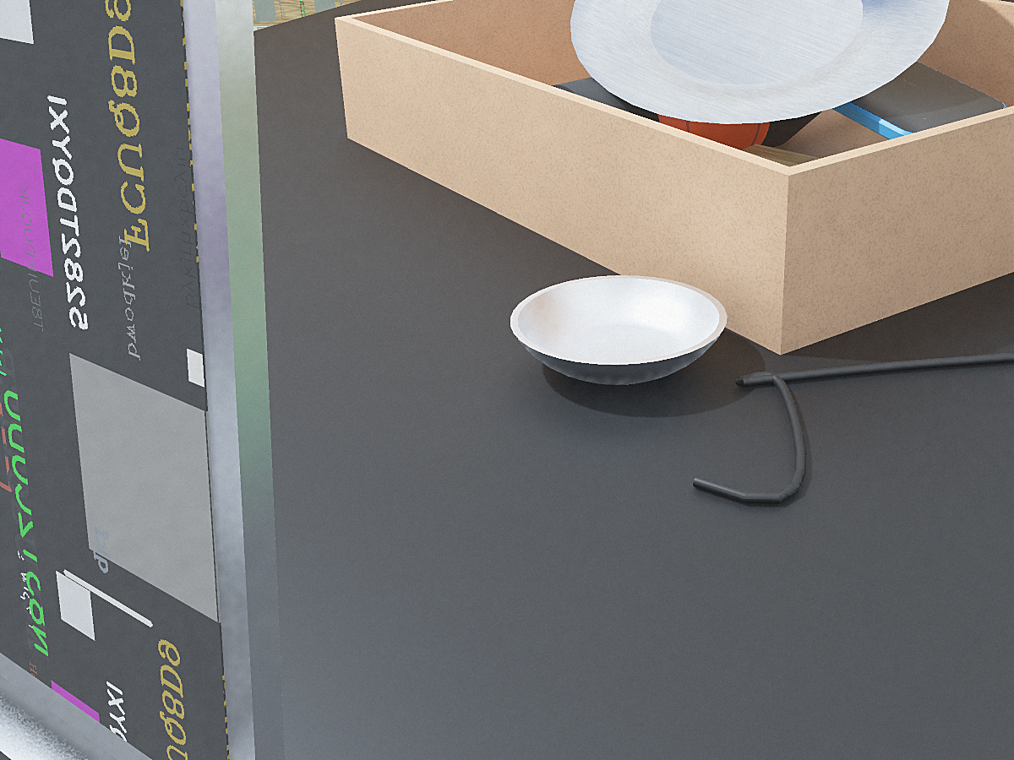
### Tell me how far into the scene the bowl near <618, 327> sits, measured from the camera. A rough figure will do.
552 millimetres.

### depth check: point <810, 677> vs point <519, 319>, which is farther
Point <519, 319>.

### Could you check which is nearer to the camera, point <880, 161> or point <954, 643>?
Point <954, 643>.

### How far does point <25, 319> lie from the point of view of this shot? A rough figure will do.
295 millimetres.

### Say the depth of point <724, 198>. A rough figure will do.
533 millimetres.

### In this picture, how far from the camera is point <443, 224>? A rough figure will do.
687 millimetres.

